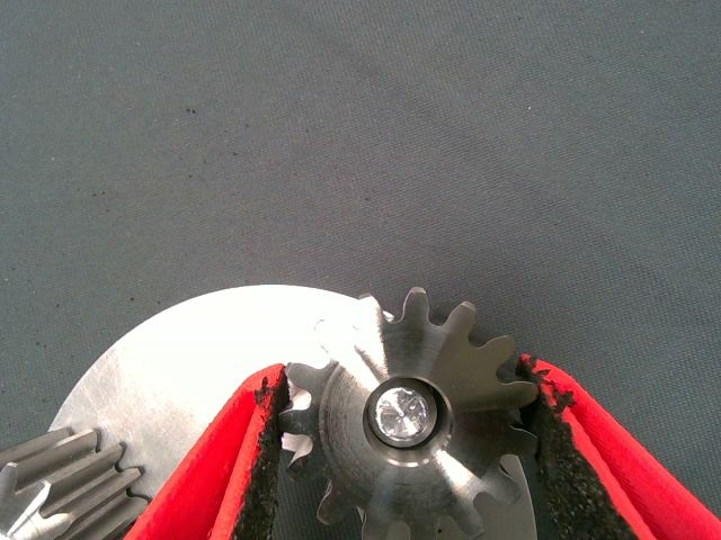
**Question:** Taking depth into account, what's the distance between the shiny pin @ (x=402, y=414) and the smaller gear @ (x=452, y=360) (cm)?
**Answer:** 1.3 cm

**Question:** Taking depth into account, what's the distance between point (x=499, y=86) and the plate @ (x=170, y=360) (cm)?
**Answer:** 12.3 cm

**Question:** Taking depth into account, what's the distance between point (x=594, y=189) and point (x=448, y=375) (cm)?
**Answer:** 8.0 cm

